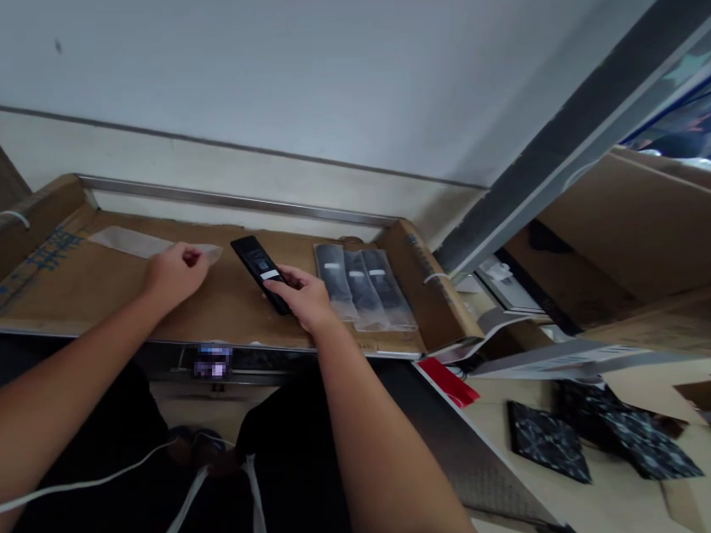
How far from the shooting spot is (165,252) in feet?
1.026

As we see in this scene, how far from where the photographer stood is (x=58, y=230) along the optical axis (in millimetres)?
318

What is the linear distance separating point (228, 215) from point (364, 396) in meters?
0.459

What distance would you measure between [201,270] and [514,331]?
1.354 metres

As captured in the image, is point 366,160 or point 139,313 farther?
point 366,160

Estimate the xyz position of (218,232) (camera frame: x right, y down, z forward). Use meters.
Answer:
(-0.282, -0.097, 0.516)

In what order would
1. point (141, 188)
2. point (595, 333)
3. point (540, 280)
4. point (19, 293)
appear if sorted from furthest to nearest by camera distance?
1. point (540, 280)
2. point (595, 333)
3. point (141, 188)
4. point (19, 293)

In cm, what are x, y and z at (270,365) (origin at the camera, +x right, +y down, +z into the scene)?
(-19.5, 31.1, 58.9)

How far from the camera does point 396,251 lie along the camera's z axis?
0.560m

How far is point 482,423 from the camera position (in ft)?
3.831

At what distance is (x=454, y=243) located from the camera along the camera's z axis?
51.2 centimetres

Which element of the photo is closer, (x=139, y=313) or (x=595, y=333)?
(x=139, y=313)

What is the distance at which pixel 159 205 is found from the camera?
444 mm

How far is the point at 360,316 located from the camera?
1.398 feet

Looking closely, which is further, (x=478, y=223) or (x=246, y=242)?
(x=478, y=223)

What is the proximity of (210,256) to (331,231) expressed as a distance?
0.300 metres

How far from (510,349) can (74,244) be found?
1.574 meters

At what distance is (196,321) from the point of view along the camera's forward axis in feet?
1.088

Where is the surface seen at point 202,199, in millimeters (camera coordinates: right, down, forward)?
(-279, -169, 454)

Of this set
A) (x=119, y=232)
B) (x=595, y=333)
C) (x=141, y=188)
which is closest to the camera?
(x=119, y=232)

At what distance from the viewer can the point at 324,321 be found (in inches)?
13.46

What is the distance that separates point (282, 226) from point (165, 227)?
0.244 metres

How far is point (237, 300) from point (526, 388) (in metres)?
1.533
